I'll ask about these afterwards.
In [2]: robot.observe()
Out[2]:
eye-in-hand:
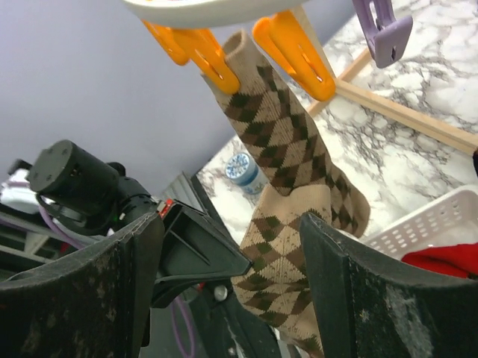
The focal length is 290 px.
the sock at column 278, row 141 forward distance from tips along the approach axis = 99 millimetres
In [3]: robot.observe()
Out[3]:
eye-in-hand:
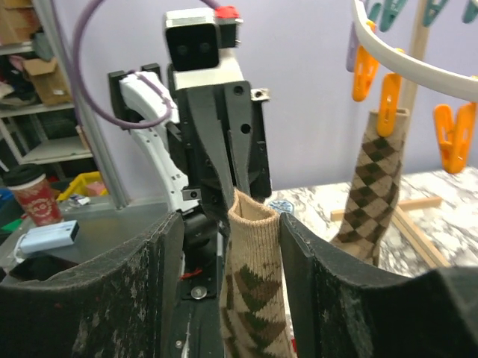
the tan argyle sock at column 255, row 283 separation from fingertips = 34 millimetres
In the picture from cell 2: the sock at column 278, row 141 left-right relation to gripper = Right
